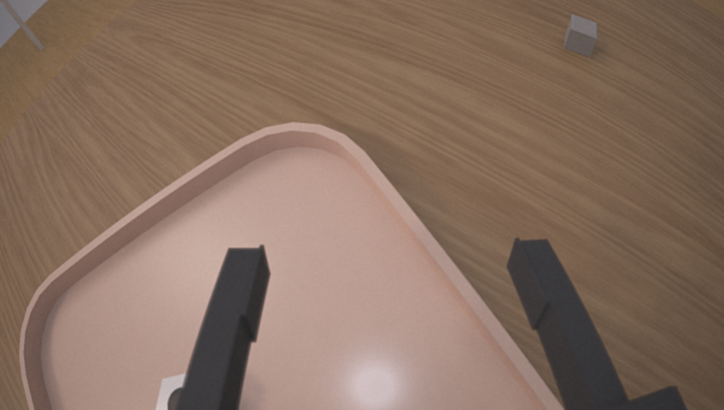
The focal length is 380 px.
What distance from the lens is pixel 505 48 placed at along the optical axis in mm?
240

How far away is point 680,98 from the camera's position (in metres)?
0.208

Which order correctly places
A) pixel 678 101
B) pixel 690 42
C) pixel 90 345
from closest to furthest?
pixel 90 345 < pixel 678 101 < pixel 690 42

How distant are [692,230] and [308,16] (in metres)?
0.318

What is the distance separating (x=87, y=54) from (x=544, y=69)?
44.8cm

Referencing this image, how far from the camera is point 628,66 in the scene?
0.225m

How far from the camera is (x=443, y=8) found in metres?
0.267

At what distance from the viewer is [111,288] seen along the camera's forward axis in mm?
188

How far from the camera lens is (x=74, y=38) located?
1886 millimetres

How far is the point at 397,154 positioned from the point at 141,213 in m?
0.151

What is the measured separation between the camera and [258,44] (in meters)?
0.269

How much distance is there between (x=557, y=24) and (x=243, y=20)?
263mm

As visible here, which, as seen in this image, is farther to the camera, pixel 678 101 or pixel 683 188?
pixel 678 101

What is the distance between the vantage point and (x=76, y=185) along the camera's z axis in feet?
0.760

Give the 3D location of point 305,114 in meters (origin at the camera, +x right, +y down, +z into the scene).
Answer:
(-0.036, -0.057, 0.230)

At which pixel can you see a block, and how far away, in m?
(580, 36), 0.219 m

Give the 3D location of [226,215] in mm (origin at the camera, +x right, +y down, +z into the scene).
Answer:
(-76, 6, 200)

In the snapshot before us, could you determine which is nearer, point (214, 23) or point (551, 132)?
point (551, 132)
